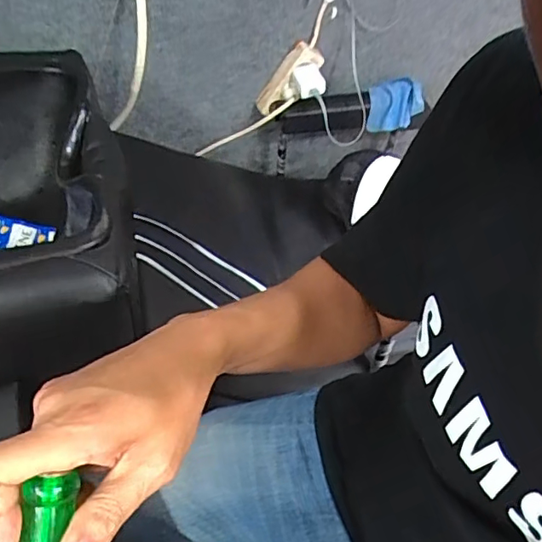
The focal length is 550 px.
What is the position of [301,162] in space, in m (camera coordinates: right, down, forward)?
(0.070, -0.252, 1.276)

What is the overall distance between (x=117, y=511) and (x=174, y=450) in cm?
4.1

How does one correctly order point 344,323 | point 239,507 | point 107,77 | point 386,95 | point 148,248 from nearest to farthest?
point 344,323
point 239,507
point 148,248
point 107,77
point 386,95

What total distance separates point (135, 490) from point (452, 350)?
7.49 inches

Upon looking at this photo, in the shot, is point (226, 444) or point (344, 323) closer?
point (344, 323)

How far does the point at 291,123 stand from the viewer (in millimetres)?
1114

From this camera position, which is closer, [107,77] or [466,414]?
[466,414]

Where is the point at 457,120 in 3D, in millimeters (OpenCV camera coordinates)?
(109, -88, 324)

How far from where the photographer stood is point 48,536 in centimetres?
26.4

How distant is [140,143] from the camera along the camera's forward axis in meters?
1.006

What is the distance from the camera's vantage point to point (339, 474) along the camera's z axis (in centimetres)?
58.9

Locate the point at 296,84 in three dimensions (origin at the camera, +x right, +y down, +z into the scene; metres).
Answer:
(0.051, -0.364, 1.078)

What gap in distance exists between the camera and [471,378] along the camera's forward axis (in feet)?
0.995

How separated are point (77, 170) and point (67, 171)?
0.50 inches

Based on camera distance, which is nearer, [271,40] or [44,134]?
[44,134]

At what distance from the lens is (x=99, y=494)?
27.5 cm

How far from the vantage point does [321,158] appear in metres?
1.292

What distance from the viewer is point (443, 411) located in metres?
0.327

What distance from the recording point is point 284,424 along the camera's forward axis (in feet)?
2.152

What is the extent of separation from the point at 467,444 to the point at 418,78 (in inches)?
40.68

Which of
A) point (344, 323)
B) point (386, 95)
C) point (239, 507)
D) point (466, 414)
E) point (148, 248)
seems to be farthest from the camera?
point (386, 95)

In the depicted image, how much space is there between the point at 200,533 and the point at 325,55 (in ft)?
2.811

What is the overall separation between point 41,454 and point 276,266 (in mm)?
663
